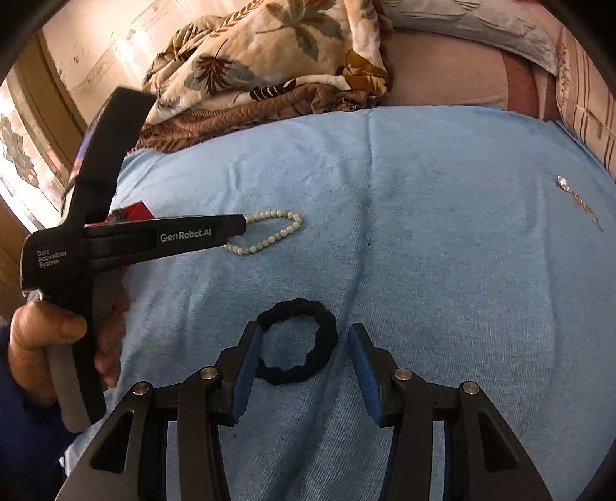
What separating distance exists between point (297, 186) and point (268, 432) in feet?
0.672

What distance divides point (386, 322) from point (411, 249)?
0.055 m

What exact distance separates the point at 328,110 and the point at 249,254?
323 mm

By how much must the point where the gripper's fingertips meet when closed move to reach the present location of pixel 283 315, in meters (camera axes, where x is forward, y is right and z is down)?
(0.015, -0.014, -0.006)

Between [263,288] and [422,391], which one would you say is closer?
[422,391]

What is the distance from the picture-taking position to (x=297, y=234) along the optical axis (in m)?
0.184

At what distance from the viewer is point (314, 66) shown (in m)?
0.297

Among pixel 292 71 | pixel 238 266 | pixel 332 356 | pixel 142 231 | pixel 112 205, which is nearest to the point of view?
pixel 142 231

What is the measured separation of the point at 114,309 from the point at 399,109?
42.6cm

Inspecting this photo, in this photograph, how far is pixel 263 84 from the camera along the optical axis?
0.323 m

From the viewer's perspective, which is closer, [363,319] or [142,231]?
[142,231]

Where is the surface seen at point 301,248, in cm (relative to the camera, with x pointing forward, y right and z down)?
(17.5, -0.2, -1.3)

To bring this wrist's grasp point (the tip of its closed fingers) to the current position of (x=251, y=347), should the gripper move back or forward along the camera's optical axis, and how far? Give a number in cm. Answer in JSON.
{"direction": "back", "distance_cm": 3.1}

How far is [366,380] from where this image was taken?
8.2 cm

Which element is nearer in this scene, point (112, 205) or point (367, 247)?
point (367, 247)

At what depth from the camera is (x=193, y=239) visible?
117 mm

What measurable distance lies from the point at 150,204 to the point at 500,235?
43.8 cm

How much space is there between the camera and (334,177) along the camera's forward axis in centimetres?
21.5

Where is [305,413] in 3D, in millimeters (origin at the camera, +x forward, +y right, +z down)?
(107, 1, 77)

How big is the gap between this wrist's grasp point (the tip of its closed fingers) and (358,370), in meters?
0.042

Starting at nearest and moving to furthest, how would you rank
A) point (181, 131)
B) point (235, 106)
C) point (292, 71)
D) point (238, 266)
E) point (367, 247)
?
point (367, 247)
point (238, 266)
point (292, 71)
point (235, 106)
point (181, 131)

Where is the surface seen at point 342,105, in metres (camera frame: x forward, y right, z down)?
(0.336, 0.065, -0.277)

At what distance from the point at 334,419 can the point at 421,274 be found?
9.9 cm

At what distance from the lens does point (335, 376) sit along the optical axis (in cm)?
11.6

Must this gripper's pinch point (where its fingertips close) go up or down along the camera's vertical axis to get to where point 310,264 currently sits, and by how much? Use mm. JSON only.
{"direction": "up", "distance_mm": 38}

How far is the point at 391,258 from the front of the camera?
149 mm

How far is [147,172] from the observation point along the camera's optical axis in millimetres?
429
